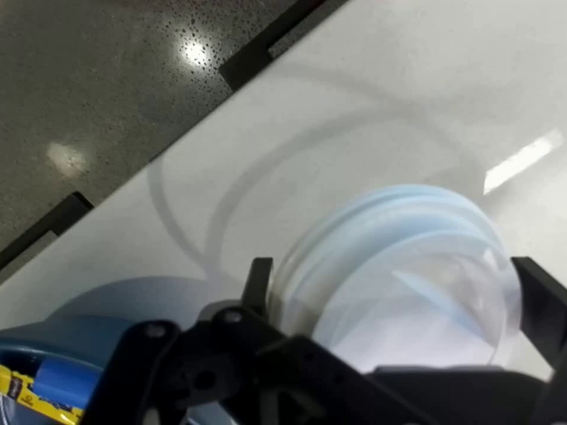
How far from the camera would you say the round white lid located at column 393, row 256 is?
126 mm, roughly.
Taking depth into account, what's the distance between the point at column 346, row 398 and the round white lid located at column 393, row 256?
The distance is about 57 mm.
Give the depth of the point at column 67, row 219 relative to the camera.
The point at column 67, row 219 sits about 336 mm away.
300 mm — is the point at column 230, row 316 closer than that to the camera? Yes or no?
Yes.
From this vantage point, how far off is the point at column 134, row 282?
Roughly 214 mm.
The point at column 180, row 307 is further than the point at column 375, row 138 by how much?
By about 34 mm.
